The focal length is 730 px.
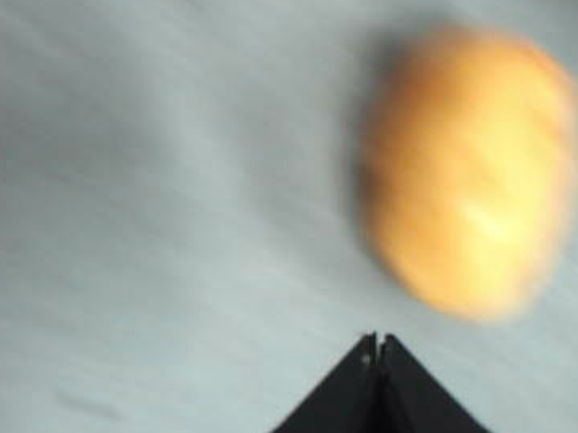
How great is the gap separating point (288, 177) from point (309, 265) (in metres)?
0.029

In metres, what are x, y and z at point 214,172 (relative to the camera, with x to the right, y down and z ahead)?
(-0.022, -0.013, 0.222)

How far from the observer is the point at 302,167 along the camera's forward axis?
0.236m

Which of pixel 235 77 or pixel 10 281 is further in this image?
pixel 235 77

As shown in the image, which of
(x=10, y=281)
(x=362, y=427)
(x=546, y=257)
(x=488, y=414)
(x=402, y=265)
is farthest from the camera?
(x=546, y=257)

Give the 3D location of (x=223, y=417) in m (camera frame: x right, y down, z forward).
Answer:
(-0.019, 0.059, 0.217)

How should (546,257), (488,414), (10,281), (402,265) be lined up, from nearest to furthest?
(10,281), (402,265), (488,414), (546,257)

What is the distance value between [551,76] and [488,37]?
0.023 m

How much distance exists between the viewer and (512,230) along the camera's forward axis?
210mm

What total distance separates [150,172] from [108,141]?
0.54 inches

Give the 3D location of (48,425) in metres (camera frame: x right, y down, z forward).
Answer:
(-0.061, 0.054, 0.197)

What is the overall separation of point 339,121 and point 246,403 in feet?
0.314

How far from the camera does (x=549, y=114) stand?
216 mm

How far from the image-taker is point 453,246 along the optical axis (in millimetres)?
210

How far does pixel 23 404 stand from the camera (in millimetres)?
195

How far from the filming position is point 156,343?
210 mm

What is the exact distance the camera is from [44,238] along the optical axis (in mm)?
200

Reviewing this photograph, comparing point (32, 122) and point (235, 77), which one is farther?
point (235, 77)

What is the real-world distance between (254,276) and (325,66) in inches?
2.94

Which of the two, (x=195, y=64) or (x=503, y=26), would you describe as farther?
(x=503, y=26)

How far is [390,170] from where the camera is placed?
22.3cm

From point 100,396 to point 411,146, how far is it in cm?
11.2

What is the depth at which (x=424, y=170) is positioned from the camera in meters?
0.213
